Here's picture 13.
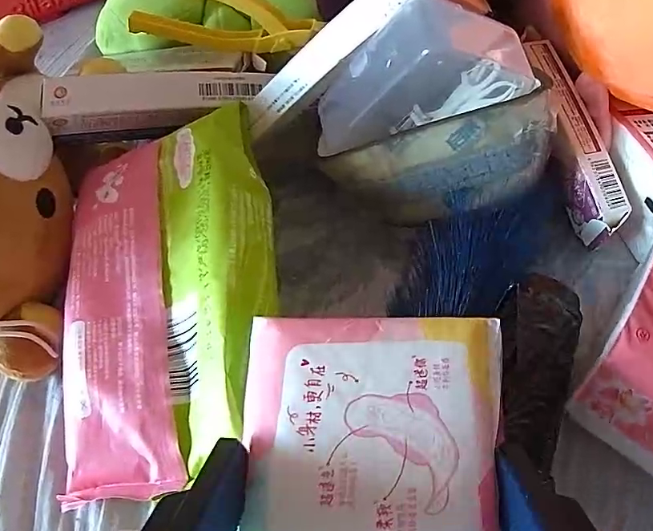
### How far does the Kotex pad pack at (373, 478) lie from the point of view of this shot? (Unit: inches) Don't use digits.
Four inches.

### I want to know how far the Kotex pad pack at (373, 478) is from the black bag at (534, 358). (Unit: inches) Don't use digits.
Three inches.

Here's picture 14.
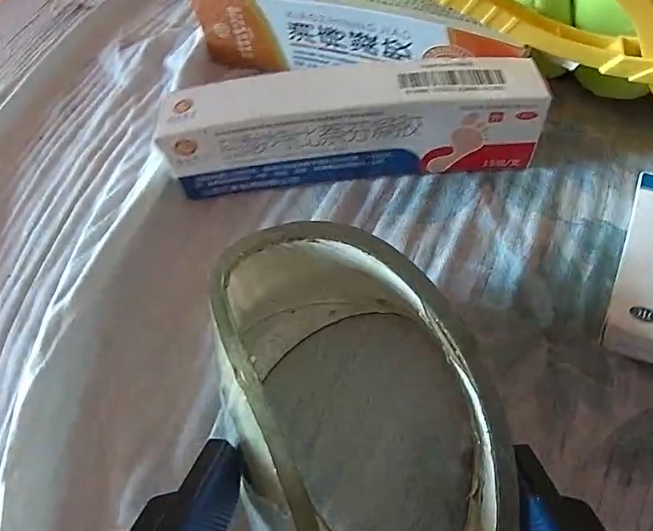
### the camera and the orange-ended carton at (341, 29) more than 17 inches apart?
No.

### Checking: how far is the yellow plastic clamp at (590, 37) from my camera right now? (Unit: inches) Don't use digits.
Six inches.

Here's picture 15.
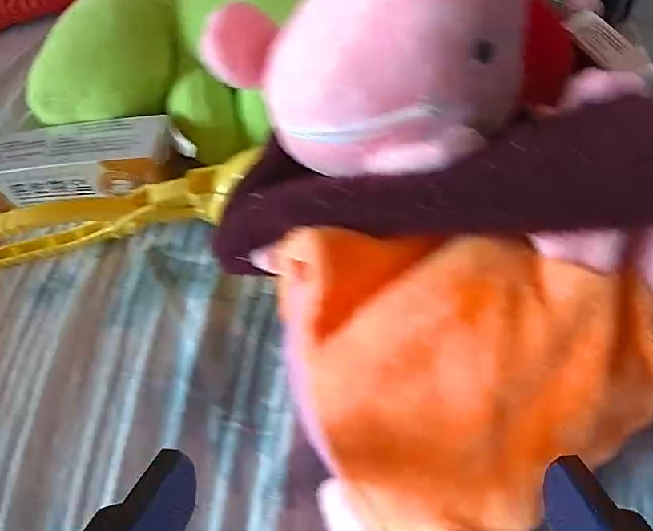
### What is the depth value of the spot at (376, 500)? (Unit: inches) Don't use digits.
Five inches.

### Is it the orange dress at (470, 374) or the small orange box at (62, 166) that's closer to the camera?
The orange dress.

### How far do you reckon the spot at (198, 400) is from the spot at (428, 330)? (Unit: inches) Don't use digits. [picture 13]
Four inches.

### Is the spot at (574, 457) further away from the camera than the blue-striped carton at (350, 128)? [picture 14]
No.

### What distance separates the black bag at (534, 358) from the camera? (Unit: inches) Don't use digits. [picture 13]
Six inches.

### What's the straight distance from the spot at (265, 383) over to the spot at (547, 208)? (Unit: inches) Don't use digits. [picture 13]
Seven inches.

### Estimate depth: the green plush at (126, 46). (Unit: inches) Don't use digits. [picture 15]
Eight inches.

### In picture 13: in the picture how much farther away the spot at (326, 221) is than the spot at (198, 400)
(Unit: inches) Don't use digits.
Three inches.

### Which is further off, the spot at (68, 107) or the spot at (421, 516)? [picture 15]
The spot at (68, 107).

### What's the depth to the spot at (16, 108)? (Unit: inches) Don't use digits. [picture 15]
Thirteen inches.

